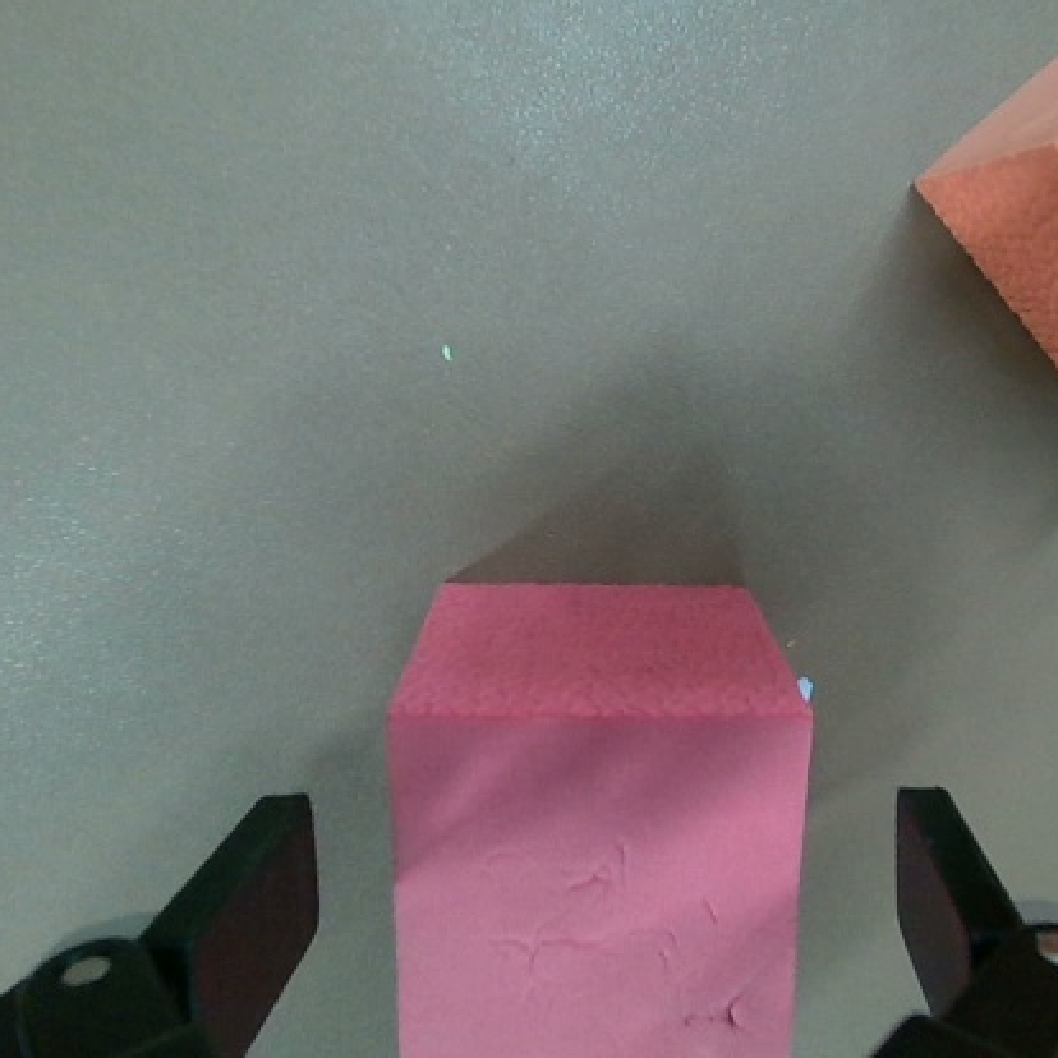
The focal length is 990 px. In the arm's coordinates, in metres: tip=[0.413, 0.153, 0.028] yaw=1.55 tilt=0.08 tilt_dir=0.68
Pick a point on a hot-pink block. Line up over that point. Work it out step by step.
Hot-pink block: pixel (599, 744)
Where the gripper would land: (605, 808)
Offset right in the picture ≈ -0.001 m
Offset up in the picture ≈ 0.025 m
Picture right, in the arm's axes = (cos(yaw), sin(yaw)) = (cos(1.55), sin(1.55)) = (0.021, 1.000)
Picture up, in the arm's axes = (-sin(yaw), cos(yaw)) = (-1.000, 0.021)
Move = offset right · picture right + offset up · picture up = -0.001 · (0.021, 1.000) + 0.025 · (-1.000, 0.021) = (-0.025, 0.000) m
Target = tip + move = (0.413, 0.153) + (-0.025, 0.000) = (0.388, 0.153) m
Length of the move = √((-0.025)² + 0.000²) = 0.025 m
Lined up to begin with (within 0.02 m)? 0.025 ≥ 0.02, so no
